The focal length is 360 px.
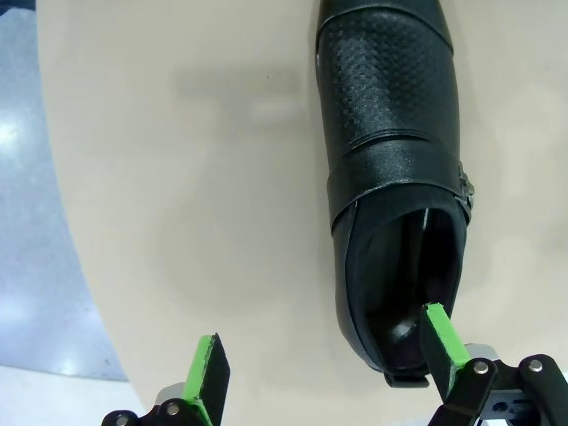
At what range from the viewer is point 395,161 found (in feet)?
0.53

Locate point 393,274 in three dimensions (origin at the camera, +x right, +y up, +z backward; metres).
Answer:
(0.062, -0.035, -0.197)

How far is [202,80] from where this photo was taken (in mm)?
228

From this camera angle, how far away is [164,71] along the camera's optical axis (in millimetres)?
224

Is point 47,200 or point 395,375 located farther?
point 47,200

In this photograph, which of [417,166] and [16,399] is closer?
[417,166]

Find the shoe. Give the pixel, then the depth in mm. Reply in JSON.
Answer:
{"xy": [394, 166], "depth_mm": 160}

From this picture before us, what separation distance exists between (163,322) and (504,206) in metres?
0.31

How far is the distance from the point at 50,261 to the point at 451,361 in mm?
1588

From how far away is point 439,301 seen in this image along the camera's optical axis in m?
0.20

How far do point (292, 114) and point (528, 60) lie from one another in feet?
0.63

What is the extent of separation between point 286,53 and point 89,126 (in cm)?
15.0

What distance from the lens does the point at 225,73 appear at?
226 mm

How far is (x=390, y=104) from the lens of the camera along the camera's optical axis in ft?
0.55

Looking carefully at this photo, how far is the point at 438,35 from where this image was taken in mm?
179

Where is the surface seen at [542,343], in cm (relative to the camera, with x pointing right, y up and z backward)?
(29.3, -15.0, -32.1)

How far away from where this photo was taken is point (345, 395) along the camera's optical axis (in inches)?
13.18

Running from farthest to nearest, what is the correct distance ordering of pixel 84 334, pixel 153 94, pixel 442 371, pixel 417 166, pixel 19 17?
pixel 84 334
pixel 19 17
pixel 153 94
pixel 417 166
pixel 442 371
